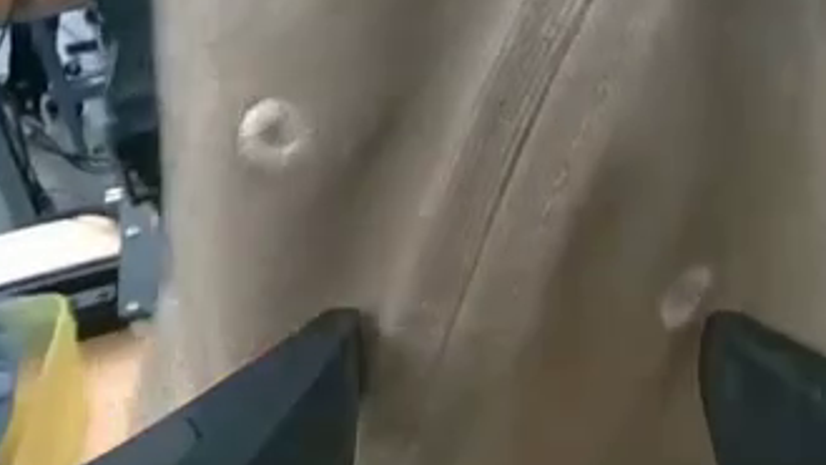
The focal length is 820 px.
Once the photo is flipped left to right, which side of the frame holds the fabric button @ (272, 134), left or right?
Right.

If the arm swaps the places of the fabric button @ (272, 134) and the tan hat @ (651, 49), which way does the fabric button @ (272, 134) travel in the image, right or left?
Right.

